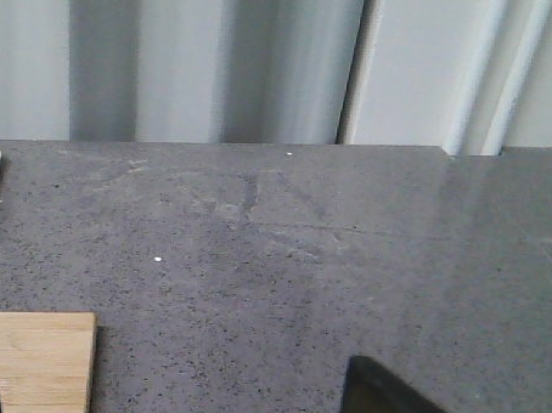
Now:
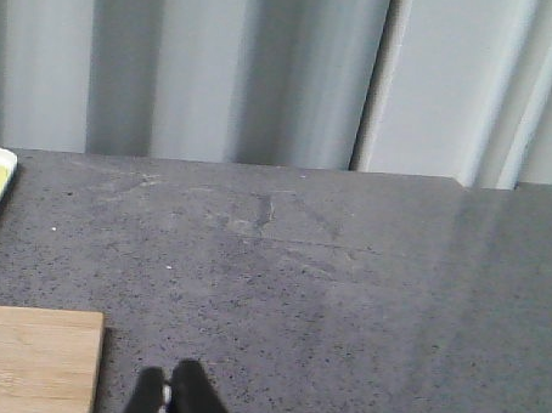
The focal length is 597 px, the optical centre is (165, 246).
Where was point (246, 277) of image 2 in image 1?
[234, 265]
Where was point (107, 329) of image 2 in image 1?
[99, 328]
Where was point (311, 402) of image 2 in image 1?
[299, 391]
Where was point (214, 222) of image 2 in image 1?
[201, 208]
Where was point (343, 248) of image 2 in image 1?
[329, 228]
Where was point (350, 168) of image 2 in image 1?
[337, 140]
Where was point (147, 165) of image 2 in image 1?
[133, 151]
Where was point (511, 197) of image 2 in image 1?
[496, 163]
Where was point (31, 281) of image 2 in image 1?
[22, 281]
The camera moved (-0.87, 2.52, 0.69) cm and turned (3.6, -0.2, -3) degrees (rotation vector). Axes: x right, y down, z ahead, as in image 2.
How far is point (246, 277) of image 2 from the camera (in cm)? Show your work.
Same point in image 1: (234, 265)
Lens distortion: small
Corrected for the turn = (234, 265) rotated by (-3.6, 0.2, 3) degrees = (234, 306)
Shift in y = 306 - 277 = 29 px
Pixels from centre = 306 - 246 = 60 px
Depth = (focal length · move down - pixels from centre · move ahead) / shift = (597 · 2.52 - 60 · 0.69) / 29 = (1504.44 - 41.4) / 29 = 1463.04 / 29 = 50.4 cm
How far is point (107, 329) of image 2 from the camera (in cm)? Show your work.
Same point in image 1: (99, 328)
Lens distortion: small
Corrected for the turn = (99, 328) rotated by (-3.6, 0.2, 3) degrees = (95, 363)
Shift in y = 363 - 329 = 34 px
Pixels from centre = 363 - 246 = 117 px
Depth = (focal length · move down - pixels from centre · move ahead) / shift = (597 · 2.52 - 117 · 0.69) / 34 = (1504.44 - 80.73) / 34 = 1423.71 / 34 = 41.9 cm
